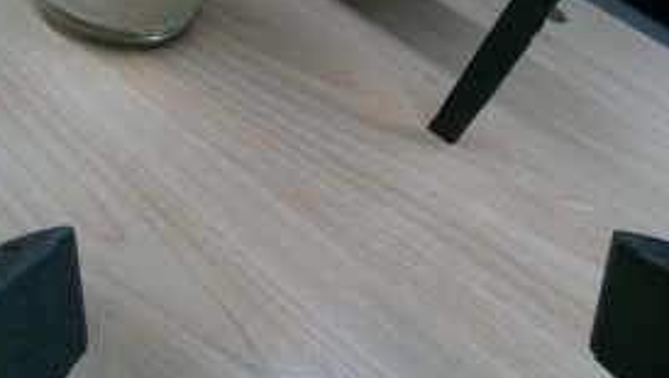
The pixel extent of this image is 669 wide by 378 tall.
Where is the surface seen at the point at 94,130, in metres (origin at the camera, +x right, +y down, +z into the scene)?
(-0.053, -0.013, 0.112)

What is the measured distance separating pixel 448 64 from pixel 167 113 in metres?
0.114

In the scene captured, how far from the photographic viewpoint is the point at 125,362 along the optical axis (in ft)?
0.266

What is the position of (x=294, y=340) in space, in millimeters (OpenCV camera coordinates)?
(-8, 28, 96)

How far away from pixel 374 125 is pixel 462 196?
3.1cm

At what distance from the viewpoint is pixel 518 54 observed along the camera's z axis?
0.145 m

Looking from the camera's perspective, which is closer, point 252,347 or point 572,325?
point 252,347

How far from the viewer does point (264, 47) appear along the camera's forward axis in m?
0.161

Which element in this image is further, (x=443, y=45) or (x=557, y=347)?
(x=443, y=45)

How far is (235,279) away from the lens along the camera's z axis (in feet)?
0.328

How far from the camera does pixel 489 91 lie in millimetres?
151

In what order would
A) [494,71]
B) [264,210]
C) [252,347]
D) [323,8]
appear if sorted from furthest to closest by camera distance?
[323,8], [494,71], [264,210], [252,347]

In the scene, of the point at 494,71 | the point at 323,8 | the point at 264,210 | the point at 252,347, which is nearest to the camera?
the point at 252,347

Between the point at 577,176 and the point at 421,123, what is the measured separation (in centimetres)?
5.6

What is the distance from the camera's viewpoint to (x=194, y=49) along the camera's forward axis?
14.7 cm

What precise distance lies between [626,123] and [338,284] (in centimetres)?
16.8

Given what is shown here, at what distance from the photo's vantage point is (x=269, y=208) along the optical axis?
116mm

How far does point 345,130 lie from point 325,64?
3.1 cm

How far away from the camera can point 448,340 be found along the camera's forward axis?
4.32 inches

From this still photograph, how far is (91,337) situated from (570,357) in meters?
0.099

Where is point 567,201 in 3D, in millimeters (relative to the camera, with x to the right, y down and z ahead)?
(69, 4, 165)

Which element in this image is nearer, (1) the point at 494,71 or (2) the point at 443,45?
(1) the point at 494,71

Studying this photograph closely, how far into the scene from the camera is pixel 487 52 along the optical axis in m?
0.146
